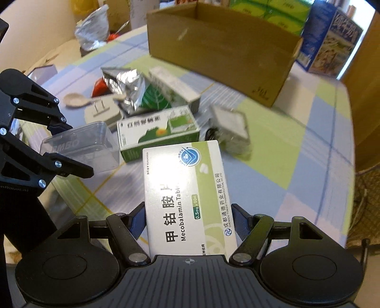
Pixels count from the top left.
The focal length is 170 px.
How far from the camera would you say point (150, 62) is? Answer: About 38.2 cm from the camera.
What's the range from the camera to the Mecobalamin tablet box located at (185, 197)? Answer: Close to 11.7 cm.
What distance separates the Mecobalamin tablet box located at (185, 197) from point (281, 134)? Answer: My estimate is 25.8 cm.
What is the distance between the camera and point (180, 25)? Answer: Depth: 28.3 cm.
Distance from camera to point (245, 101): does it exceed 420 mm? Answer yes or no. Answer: no
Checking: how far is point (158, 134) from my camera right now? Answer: Roughly 23.3 cm from the viewpoint.
